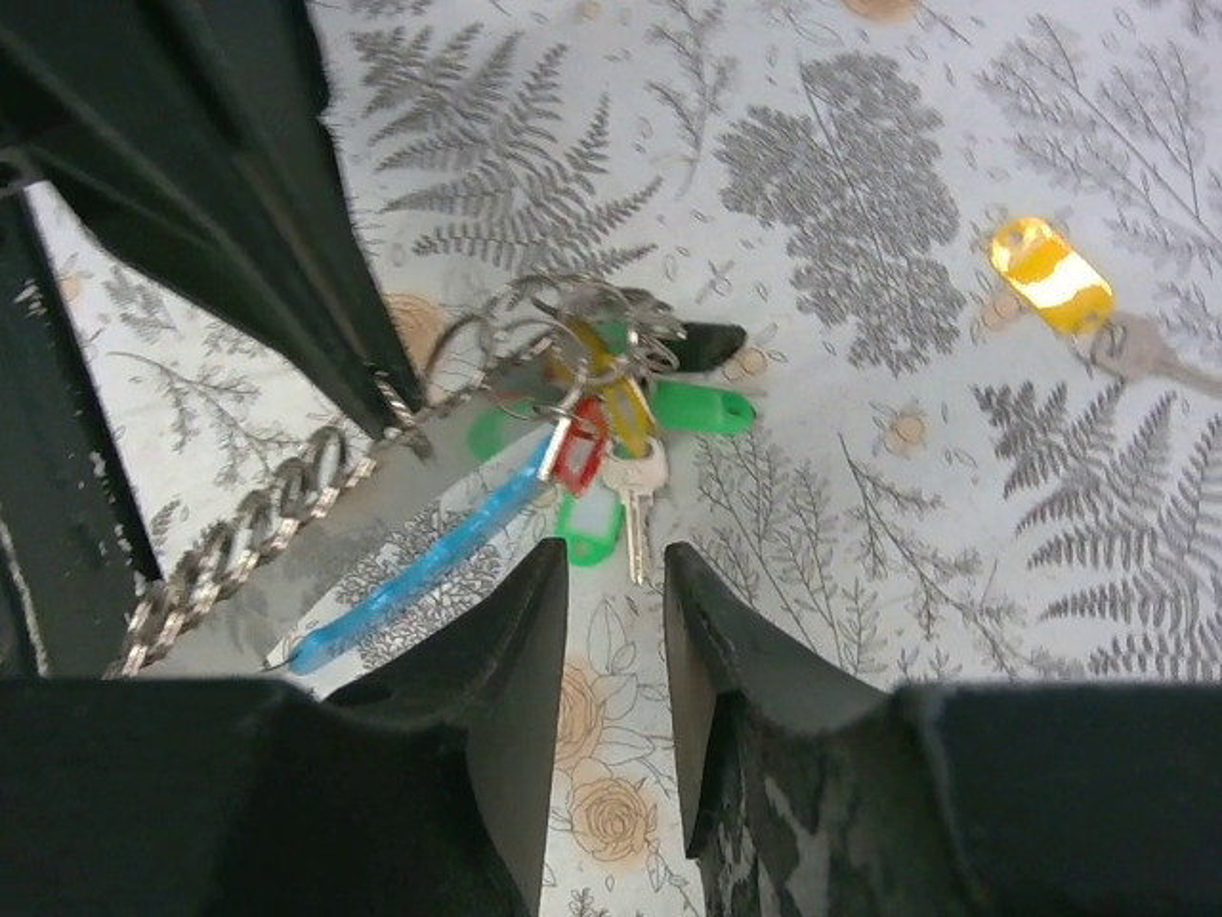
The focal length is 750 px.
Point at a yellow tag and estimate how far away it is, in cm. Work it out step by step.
Position in the image: (1037, 262)
Edge pixels: (1001, 227), (1100, 326)
Apparent size = √((1100 - 1001)² + (326 - 227)²) = 140 px
Actual size ≈ 5.0 cm
Distance from the camera = focal length × actual size / apparent size = 750 × 5.0 / 140 = 26.8 cm
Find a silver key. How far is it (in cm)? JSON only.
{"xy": [634, 478], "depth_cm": 25.8}
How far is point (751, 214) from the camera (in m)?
0.284
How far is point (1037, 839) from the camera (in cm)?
3.0
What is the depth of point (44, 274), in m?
0.296
